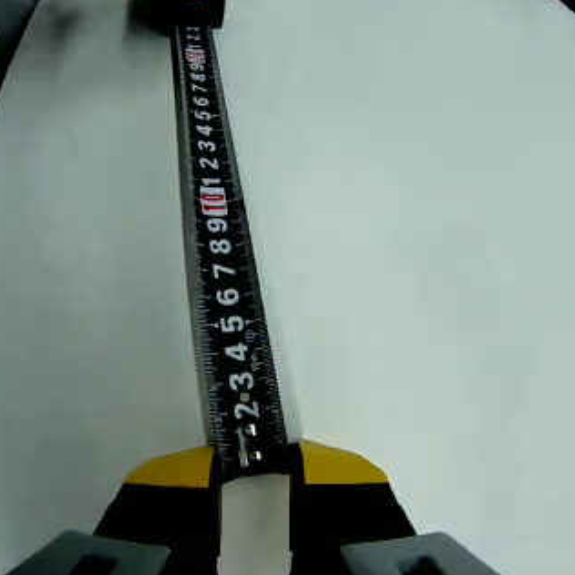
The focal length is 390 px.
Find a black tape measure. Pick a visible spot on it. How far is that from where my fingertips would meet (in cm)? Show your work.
Where the fingertips would meet: pixel (270, 430), depth ≈ 12.5 cm
Black tape measure: pixel (235, 352), depth ≈ 12.0 cm
Ahead = object depth − fingertip depth = 12.0 − 12.5 = -0.5 cm
Right of the fingertips ≈ -1.2 cm
Down from the fingertips ≈ -3.1 cm
Total distance = √(ahead² + right² + down²) = √((-0.5)² + (-1.2)² + (-3.1)²) = 3.4 cm
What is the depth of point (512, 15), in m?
0.210
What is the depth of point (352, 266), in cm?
14.6
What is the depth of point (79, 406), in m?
0.130
